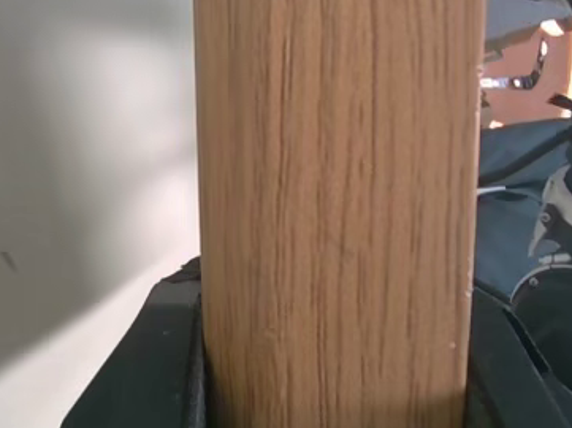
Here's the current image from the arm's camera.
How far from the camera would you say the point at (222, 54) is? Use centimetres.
6.5 centimetres, roughly.
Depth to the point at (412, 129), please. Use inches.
Maybe 2.5 inches.
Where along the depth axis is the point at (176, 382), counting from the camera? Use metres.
Looks like 0.063 metres.
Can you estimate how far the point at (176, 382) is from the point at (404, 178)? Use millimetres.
Around 31 millimetres, point to point.
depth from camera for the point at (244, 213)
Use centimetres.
That's 6.4 centimetres.
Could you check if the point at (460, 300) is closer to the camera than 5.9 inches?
yes
